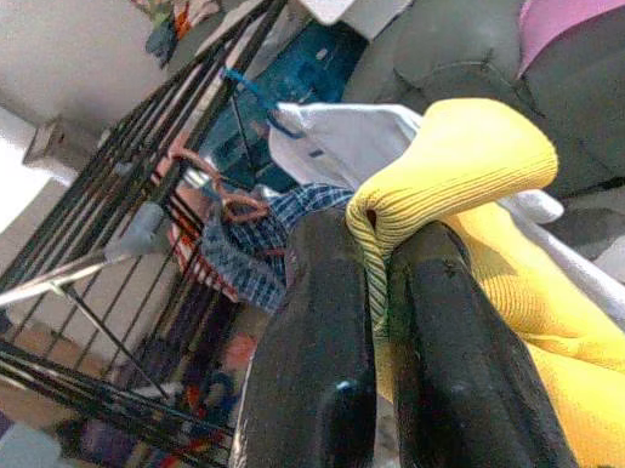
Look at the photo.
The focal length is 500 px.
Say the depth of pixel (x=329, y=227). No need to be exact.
3 inches
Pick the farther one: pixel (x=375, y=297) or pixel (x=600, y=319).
pixel (x=600, y=319)
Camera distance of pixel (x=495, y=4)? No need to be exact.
34 inches
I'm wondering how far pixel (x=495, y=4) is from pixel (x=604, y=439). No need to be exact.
37 inches
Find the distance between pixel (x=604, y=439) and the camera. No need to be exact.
4 inches
